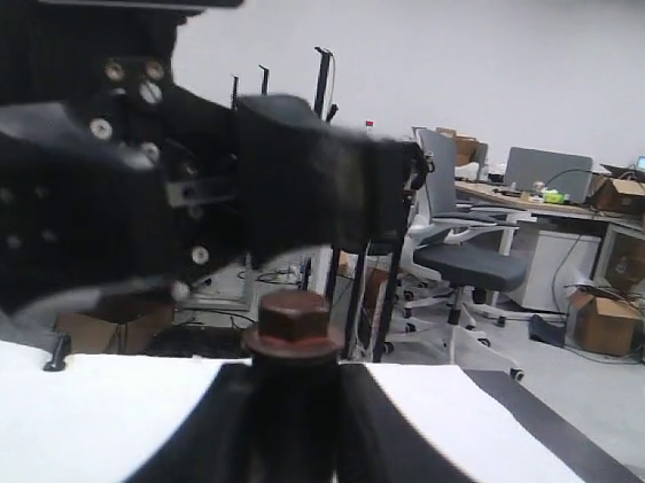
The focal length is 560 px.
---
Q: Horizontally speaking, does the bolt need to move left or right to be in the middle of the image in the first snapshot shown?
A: Right.
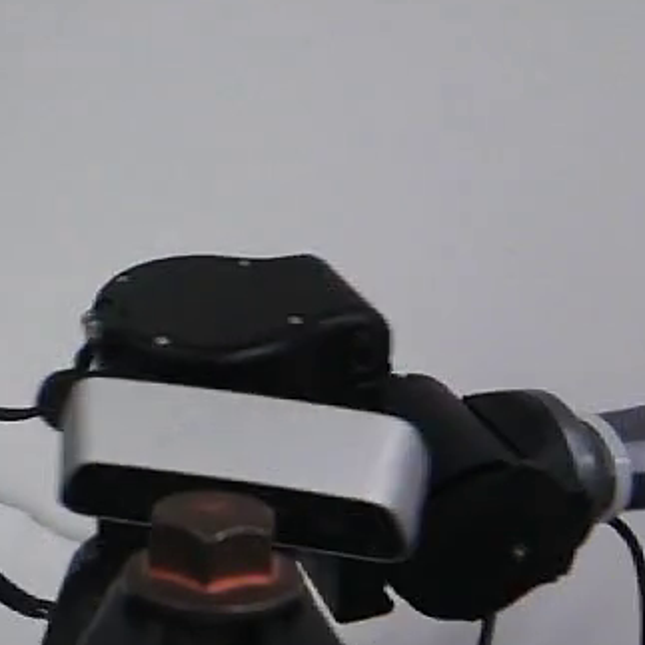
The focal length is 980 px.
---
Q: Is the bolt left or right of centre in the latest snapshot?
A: Left.
